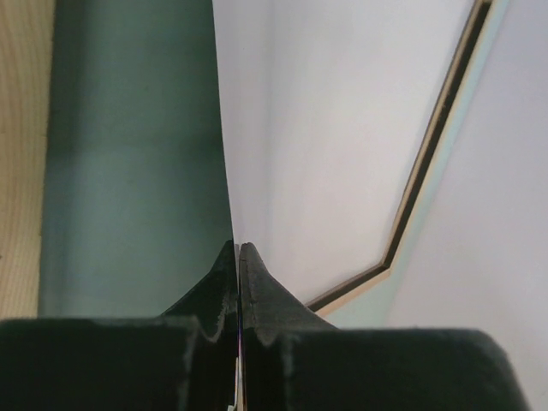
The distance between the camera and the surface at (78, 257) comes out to 14.8 cm.
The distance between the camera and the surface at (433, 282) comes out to 60.4 cm.
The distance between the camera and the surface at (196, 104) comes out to 16.6 cm.
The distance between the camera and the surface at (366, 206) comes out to 36.6 cm.
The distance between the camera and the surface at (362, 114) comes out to 28.7 cm.
